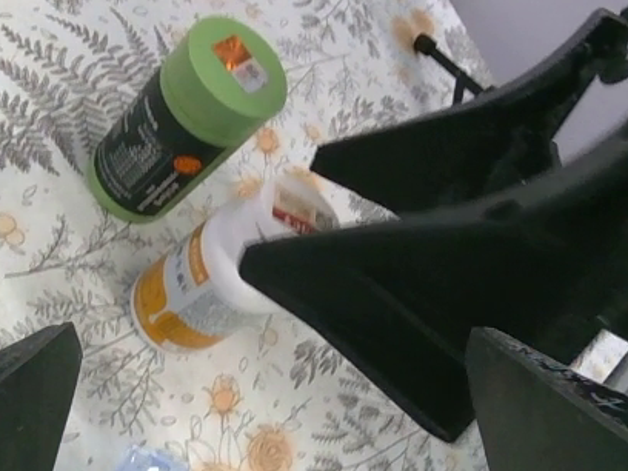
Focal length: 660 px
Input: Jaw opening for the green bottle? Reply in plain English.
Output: Maybe 1.8 inches.
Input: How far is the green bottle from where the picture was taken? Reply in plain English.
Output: Roughly 10.2 inches.
